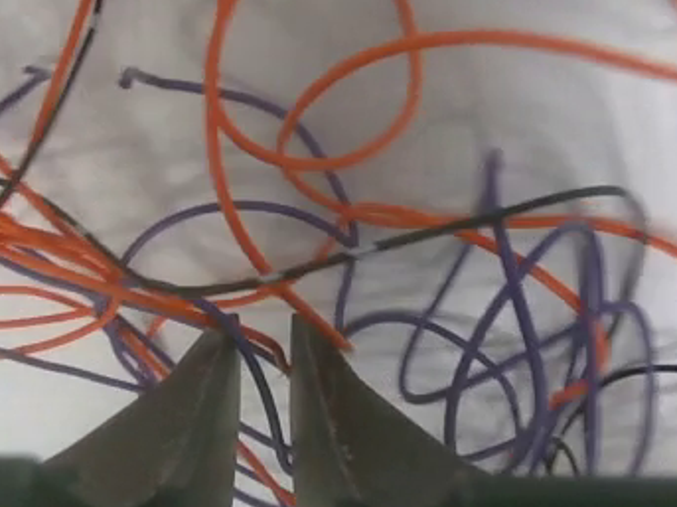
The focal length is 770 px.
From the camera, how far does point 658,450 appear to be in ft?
0.648

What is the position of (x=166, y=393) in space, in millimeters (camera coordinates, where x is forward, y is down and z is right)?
(100, 18, -22)

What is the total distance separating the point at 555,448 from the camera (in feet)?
0.661

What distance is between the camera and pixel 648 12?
148 millimetres

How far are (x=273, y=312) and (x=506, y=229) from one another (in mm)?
59

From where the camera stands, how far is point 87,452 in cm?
8.0

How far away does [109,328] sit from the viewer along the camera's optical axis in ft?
0.675

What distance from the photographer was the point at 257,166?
6.90 inches

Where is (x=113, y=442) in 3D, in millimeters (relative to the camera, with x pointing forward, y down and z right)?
(83, 21, -25)

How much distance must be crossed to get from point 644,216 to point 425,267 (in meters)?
0.047

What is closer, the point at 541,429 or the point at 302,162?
the point at 302,162

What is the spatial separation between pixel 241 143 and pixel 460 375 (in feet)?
0.261

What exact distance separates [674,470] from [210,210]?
132mm

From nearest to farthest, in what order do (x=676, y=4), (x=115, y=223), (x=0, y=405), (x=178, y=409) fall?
(x=178, y=409), (x=676, y=4), (x=115, y=223), (x=0, y=405)

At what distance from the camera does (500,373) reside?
19.4 cm

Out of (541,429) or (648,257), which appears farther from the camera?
(541,429)

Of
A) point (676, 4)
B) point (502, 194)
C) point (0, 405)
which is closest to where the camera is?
point (676, 4)

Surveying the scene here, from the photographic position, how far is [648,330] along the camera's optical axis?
181 mm

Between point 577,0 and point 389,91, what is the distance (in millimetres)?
39

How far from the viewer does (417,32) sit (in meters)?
0.156

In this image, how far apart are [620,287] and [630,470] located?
55mm

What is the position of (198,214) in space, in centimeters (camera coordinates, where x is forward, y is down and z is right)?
(18.5, -1.0, -3.4)

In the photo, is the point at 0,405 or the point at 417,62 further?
the point at 0,405
